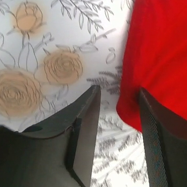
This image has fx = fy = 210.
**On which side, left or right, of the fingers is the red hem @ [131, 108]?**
Right, judging by the image.

